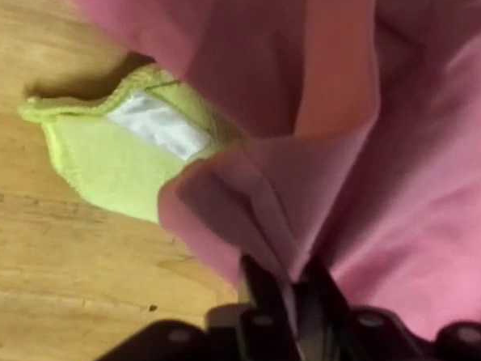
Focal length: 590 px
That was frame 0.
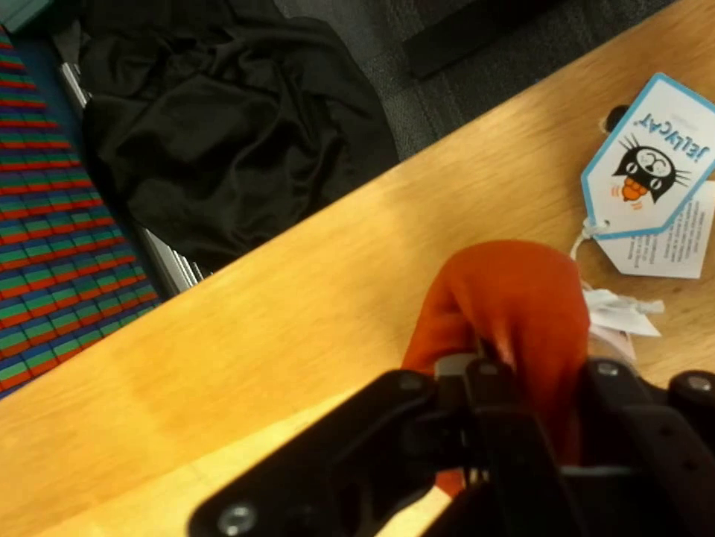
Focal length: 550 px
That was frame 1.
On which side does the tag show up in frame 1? Right
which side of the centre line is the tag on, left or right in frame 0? Left
